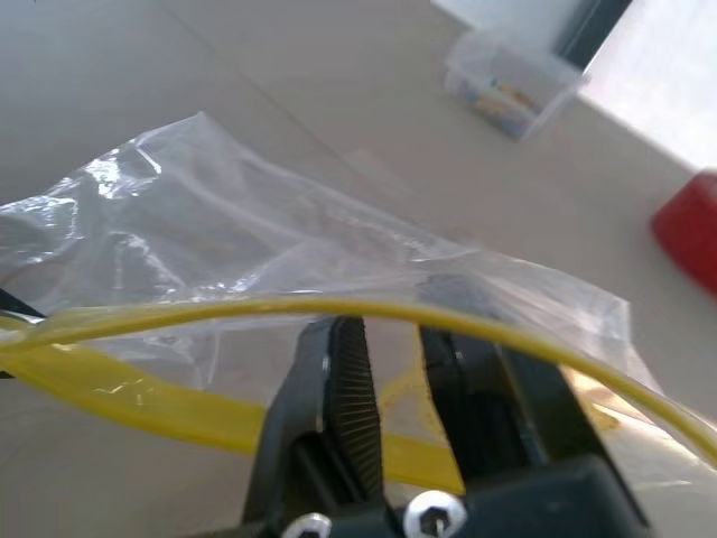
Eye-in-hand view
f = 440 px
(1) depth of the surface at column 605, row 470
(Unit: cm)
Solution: Roughly 4.8 cm.
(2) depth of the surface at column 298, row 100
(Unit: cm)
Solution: Roughly 37.2 cm.
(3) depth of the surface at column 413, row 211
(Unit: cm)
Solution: Roughly 33.0 cm.
